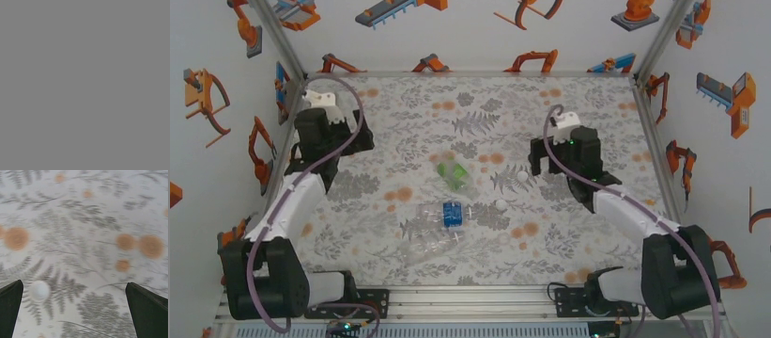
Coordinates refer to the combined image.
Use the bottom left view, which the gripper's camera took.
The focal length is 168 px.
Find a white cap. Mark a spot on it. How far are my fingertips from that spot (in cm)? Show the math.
Where the fingertips would meet: pixel (74, 285), depth: about 14.9 cm
White cap: pixel (40, 291), depth: about 25.3 cm
Forward = object depth - fingertip depth = 25.3 - 14.9 = 10.4 cm
Right of the fingertips: about -5.2 cm
Down from the fingertips: about 2.3 cm
Distance = sqrt(forward^2 + right^2 + down^2) = sqrt(10.4^2 + (-5.2)^2 + 2.3^2) = 11.9 cm
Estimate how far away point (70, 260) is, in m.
0.26
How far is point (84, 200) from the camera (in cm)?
28.3
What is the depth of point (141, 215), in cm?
27.4
